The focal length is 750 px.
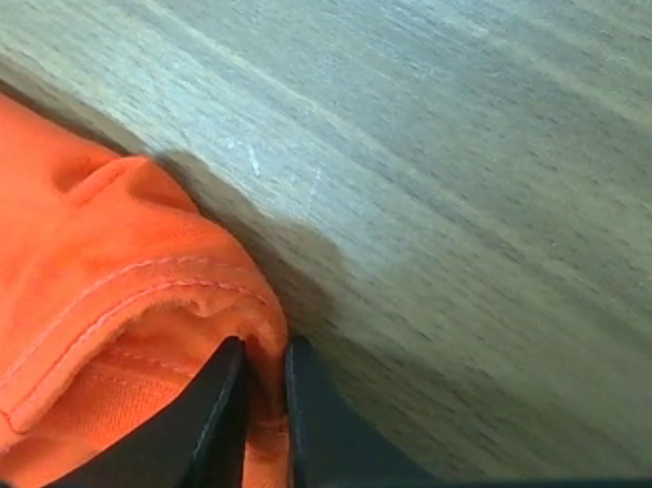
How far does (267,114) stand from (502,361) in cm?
6.3

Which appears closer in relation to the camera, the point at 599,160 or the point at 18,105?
the point at 599,160

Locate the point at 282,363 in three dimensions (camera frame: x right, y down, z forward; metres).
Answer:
(-0.009, 0.023, 0.146)

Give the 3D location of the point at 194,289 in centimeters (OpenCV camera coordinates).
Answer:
(-2.4, 0.8, 13.5)

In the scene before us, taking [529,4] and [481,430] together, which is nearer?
[529,4]

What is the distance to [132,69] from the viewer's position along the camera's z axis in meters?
0.15

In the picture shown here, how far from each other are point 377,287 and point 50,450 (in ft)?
0.27

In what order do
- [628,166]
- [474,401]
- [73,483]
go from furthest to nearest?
[474,401]
[628,166]
[73,483]

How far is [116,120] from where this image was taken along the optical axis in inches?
6.19

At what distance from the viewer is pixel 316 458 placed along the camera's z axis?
8.7cm

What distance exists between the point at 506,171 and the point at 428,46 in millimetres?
25

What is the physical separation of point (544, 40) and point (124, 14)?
0.269 ft

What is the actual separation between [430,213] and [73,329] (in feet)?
0.23

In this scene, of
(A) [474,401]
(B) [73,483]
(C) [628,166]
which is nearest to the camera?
(B) [73,483]

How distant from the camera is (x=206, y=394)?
112 millimetres

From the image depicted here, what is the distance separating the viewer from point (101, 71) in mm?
156

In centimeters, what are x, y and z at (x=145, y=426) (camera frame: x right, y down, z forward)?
(-2.4, 2.4, 9.9)

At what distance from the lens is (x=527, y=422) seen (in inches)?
5.35

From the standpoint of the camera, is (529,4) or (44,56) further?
(44,56)

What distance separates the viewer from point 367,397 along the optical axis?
14.8cm

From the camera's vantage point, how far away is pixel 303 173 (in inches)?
5.60

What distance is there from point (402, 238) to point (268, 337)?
3.2 cm

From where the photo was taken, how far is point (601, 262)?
12.4 cm
